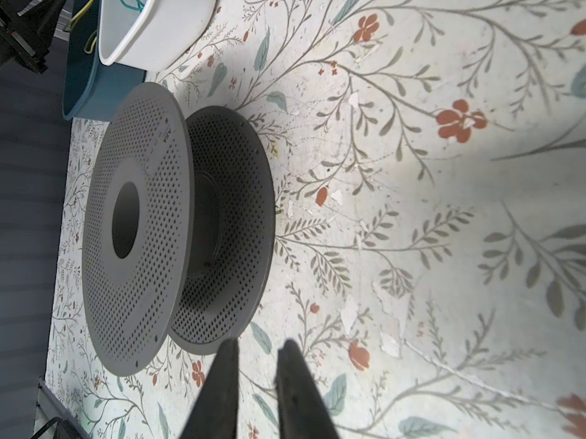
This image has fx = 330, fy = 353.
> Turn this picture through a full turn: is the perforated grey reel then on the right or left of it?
left
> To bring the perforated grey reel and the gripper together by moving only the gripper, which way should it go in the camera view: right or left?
left
